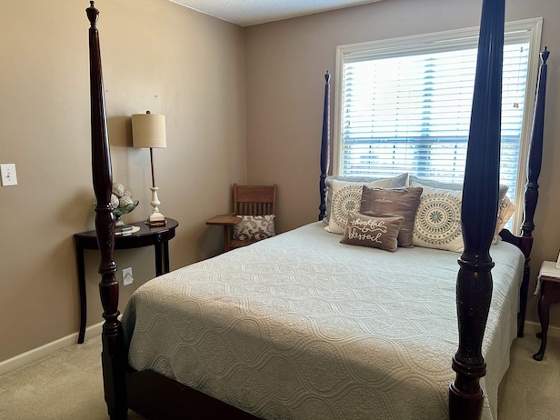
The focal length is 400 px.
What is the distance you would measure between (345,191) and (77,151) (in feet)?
6.03

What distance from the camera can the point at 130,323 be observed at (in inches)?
72.0

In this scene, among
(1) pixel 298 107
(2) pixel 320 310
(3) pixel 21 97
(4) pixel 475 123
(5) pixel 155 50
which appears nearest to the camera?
(4) pixel 475 123

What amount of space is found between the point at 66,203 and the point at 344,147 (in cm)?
220

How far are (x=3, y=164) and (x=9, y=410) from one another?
4.22 feet

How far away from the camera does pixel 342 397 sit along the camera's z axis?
4.07ft

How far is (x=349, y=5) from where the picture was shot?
124 inches

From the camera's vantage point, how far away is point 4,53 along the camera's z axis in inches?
85.0

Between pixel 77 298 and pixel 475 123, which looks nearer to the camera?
pixel 475 123

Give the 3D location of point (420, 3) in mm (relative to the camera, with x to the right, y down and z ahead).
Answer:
(1040, -1530, 2931)

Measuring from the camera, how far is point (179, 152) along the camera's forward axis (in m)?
3.25

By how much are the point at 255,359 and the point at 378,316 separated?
47cm

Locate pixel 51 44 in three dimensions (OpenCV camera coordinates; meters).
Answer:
(-1.36, -0.99, 2.37)

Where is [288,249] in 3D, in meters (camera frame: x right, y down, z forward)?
(0.05, 0.24, 2.40)

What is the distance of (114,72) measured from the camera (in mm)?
2712

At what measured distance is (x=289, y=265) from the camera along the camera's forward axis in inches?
82.0

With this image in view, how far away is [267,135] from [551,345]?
276cm

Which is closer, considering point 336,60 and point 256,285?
point 256,285

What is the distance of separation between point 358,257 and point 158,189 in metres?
1.69

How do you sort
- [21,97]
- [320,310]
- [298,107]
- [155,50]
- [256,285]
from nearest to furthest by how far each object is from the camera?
1. [320,310]
2. [256,285]
3. [21,97]
4. [155,50]
5. [298,107]

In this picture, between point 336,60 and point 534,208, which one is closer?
point 534,208

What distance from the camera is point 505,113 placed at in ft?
9.06

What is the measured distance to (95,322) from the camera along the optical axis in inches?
109
